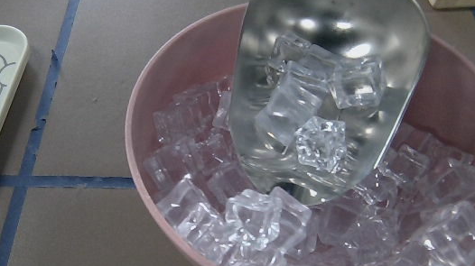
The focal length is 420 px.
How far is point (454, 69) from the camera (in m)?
0.249
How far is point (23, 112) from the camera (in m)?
0.347
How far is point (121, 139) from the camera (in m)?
0.332
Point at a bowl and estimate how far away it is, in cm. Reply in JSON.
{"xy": [449, 105], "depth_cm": 25.7}
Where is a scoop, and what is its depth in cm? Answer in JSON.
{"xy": [350, 11], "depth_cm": 24.9}
